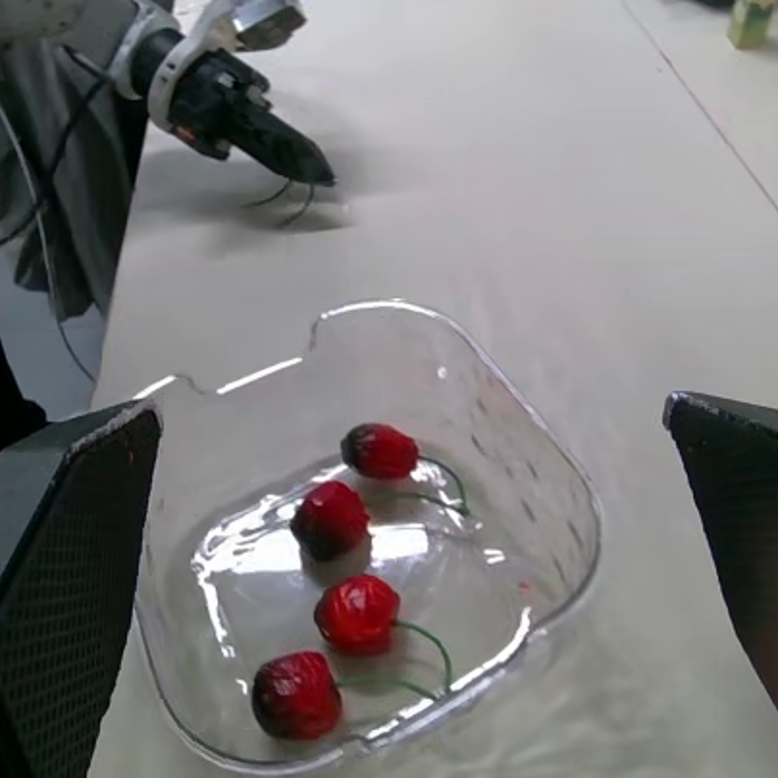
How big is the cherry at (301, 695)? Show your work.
Actual span ~ 3.0 cm
Edges: (251, 695), (339, 695)
Apparent span = 339 - 251 = 88 px
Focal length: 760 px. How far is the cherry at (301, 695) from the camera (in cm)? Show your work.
Depth = focal length * actual span / apparent span = 760 * 3.0 / 88 = 25.9 cm
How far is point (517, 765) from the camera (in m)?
0.251
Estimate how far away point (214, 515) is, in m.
0.333
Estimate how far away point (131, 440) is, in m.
0.093
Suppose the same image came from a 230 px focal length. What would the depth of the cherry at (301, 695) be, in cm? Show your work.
Depth = focal length * actual span / apparent span = 230 * 3.0 / 88 = 7.8 cm
